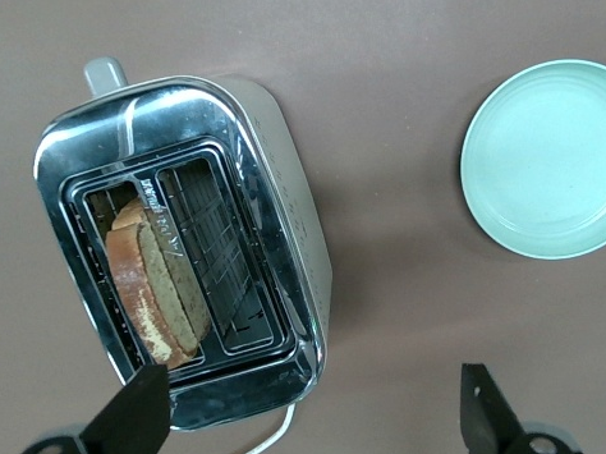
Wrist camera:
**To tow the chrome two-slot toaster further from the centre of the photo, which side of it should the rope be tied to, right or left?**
Left

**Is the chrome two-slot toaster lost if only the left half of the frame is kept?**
No

